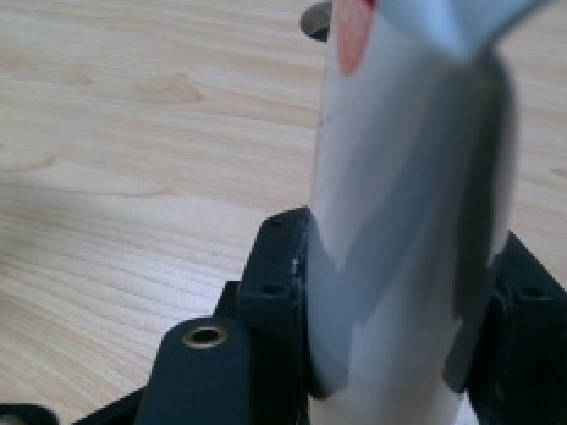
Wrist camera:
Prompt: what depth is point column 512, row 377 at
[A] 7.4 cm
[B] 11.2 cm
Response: [A] 7.4 cm

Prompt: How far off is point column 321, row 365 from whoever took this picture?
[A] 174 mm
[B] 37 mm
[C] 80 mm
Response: [C] 80 mm

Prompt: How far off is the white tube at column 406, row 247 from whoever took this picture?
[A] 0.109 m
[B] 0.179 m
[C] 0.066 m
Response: [C] 0.066 m

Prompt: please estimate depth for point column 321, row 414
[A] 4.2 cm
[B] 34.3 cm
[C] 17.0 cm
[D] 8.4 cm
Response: [D] 8.4 cm

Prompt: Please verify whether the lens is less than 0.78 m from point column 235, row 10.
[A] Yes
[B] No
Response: [A] Yes

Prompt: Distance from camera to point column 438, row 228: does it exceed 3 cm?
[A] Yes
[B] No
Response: [A] Yes

